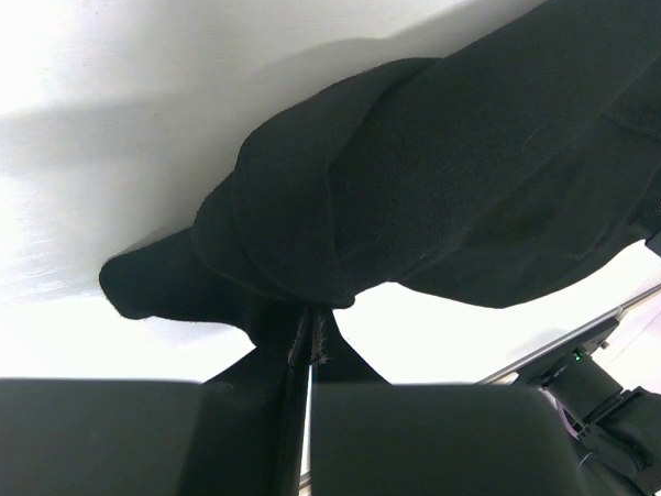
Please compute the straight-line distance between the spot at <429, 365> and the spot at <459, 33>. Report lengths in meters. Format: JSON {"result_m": 0.233}
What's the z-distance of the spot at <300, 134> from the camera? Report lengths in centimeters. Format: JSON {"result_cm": 11.3}
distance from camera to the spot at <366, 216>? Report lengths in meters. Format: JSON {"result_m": 0.116}
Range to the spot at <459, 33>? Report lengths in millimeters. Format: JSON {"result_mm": 133}
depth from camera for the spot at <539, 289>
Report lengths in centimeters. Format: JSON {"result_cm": 26.3}
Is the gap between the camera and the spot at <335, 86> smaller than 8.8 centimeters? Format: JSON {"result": false}
